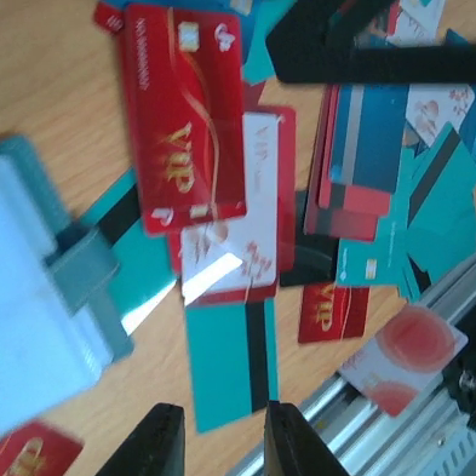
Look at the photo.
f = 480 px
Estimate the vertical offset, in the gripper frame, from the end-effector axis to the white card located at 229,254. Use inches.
Down 1.1in
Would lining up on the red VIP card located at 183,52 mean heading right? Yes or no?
No
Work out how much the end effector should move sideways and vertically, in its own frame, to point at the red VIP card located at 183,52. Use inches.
Left 0.8in; up 2.5in
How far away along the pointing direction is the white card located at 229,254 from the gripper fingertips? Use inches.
~5.6in
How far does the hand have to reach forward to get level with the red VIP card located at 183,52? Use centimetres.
~15.4cm
